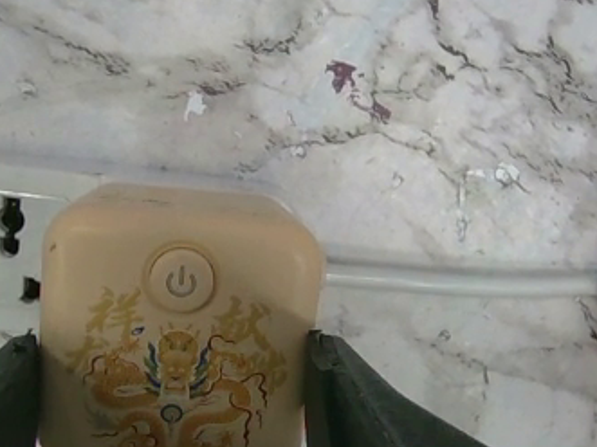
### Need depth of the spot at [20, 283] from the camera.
8.2in

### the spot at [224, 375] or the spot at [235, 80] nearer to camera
the spot at [224, 375]

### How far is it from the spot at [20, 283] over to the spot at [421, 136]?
5.2in

